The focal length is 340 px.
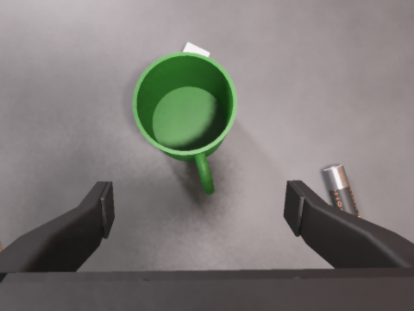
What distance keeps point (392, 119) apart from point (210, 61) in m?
0.223

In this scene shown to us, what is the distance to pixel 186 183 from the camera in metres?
0.370

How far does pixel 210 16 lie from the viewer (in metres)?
0.384

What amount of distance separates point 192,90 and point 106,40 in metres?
0.113

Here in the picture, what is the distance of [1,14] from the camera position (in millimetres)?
379

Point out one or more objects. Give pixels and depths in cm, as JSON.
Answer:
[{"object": "mug", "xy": [185, 108], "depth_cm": 37.1}, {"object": "battery", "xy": [340, 189], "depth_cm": 35.2}]

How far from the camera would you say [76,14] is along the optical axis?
1.250 ft

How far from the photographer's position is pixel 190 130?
37.0 centimetres

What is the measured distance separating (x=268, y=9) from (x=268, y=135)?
5.56 inches

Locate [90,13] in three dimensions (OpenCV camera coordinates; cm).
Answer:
(-13.3, -16.1, 38.1)

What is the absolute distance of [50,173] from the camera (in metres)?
0.367

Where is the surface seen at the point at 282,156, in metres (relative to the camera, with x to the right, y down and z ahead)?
(0.081, 0.001, 0.374)

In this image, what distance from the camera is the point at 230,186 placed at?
0.370 meters

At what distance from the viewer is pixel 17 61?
376 mm

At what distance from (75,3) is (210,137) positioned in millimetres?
217
